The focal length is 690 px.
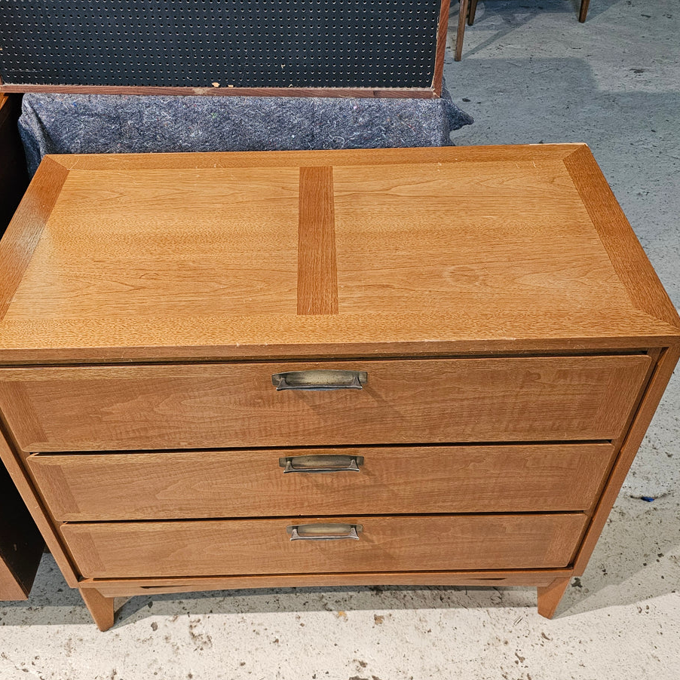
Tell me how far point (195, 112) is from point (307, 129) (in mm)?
222

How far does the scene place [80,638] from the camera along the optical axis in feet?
4.52

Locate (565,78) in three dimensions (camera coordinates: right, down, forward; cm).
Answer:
(100, -116, 312)

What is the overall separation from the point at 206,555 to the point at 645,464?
110 centimetres

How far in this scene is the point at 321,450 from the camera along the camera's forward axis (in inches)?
42.2

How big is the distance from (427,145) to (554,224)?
0.42 metres

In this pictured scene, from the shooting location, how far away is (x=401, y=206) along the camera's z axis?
1.14 m

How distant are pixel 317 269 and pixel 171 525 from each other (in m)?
0.51

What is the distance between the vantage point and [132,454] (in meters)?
1.06

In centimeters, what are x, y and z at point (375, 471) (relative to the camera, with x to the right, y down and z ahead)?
(6, 21, 111)

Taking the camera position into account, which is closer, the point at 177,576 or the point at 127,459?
the point at 127,459

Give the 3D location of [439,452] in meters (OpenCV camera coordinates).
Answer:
(0.15, 0.18, 1.08)

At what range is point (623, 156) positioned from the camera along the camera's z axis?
8.68 feet

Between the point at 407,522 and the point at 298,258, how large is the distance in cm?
50

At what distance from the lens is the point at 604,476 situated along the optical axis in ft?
3.72

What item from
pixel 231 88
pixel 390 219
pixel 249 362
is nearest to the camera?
pixel 249 362

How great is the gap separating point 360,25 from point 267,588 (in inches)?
44.9

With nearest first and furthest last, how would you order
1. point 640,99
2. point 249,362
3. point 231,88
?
point 249,362 < point 231,88 < point 640,99

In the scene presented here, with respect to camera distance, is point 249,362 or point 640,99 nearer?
point 249,362

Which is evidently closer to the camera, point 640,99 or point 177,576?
point 177,576

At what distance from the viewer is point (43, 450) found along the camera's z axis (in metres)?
1.04

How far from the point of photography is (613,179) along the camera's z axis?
2.53m

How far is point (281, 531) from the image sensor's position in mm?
1210
